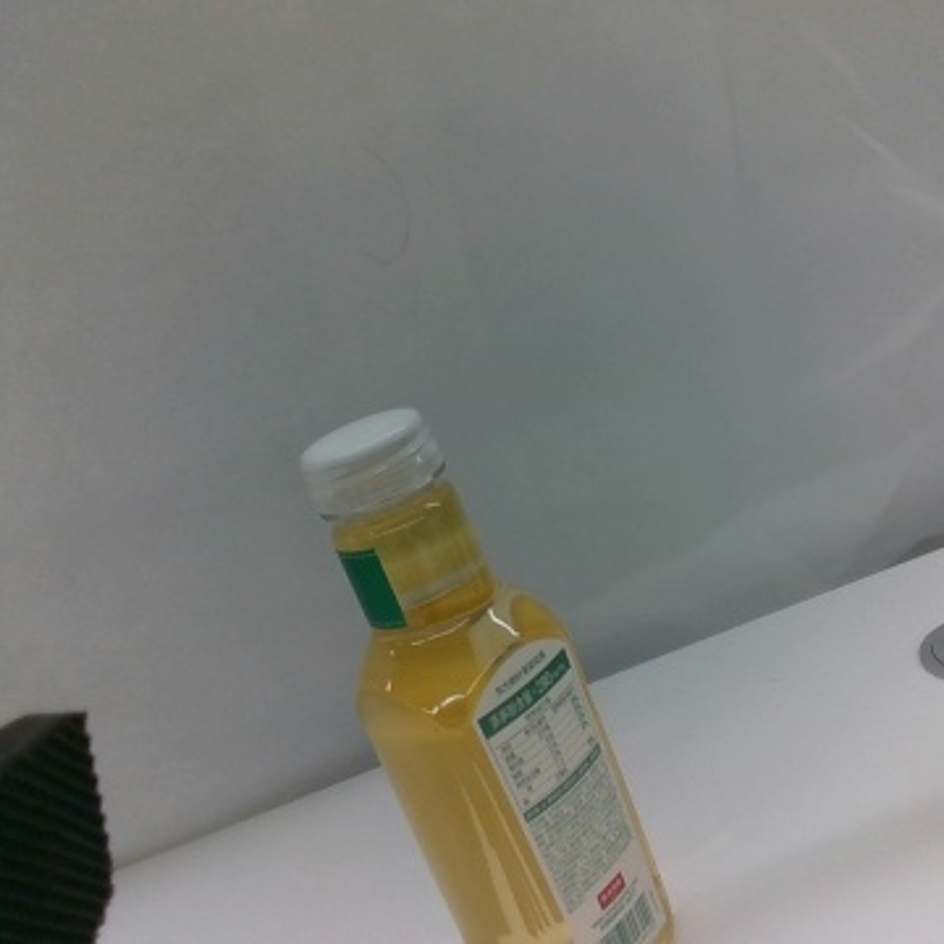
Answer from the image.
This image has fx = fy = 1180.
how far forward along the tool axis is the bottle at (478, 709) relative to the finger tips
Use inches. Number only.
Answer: 7.8
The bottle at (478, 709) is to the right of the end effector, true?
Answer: no
